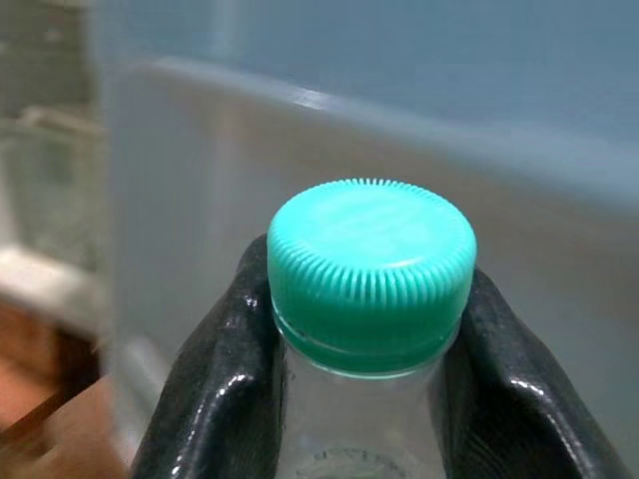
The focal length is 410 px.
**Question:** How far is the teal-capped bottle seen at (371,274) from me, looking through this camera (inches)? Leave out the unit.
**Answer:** 2.2

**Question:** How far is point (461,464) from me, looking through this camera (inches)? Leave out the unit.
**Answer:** 2.6

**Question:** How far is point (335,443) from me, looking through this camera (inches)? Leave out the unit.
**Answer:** 3.1

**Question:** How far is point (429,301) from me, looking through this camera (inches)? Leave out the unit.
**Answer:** 2.3

